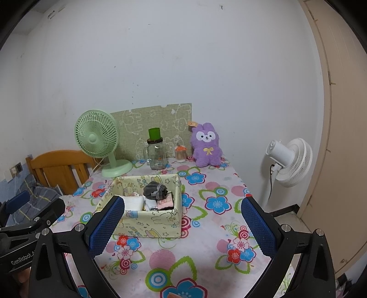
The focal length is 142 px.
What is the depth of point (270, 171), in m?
0.657
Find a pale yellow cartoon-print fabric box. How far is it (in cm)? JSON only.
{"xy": [151, 223], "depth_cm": 27.4}
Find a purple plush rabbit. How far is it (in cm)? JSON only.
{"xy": [206, 144], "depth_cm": 62.6}
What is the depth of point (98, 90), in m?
0.608
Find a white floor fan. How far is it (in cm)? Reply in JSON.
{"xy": [289, 160], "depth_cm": 58.8}
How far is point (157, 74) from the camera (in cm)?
60.4
